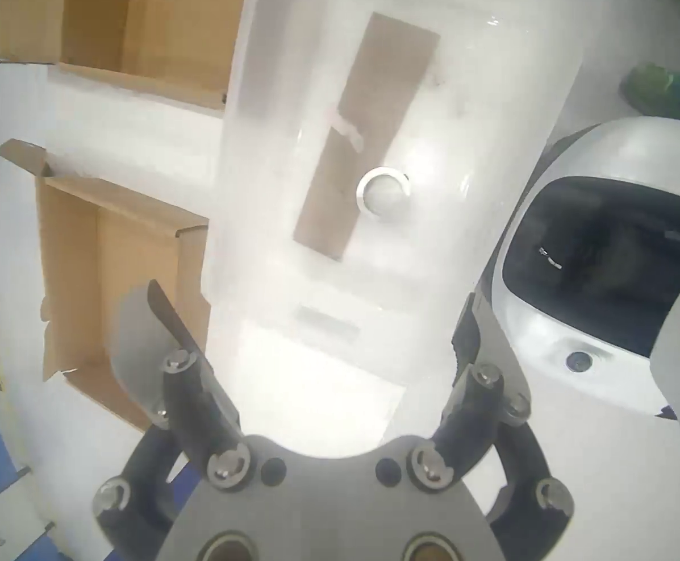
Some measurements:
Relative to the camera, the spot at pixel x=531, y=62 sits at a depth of 0.205 m.
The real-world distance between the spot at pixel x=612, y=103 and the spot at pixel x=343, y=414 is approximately 0.404 m.
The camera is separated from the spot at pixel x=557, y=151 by 0.217 m.
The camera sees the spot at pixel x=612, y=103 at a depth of 0.201 m.
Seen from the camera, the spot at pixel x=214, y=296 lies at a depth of 0.230 m.
